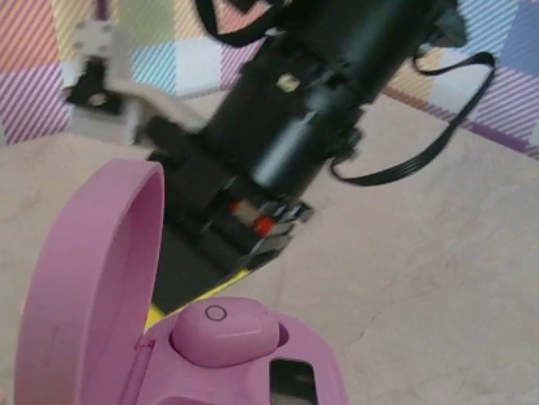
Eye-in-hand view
Would pulling the pink earbud at pixel (221, 332) toward the lid mean dragging it to the right in the image?
No
Would taping a card over the right half of the image leave the lid mostly uncovered?
Yes
If the lid and the pink earbud at pixel (221, 332) swapped places, would the lid end up closer to the camera than it is now?
No
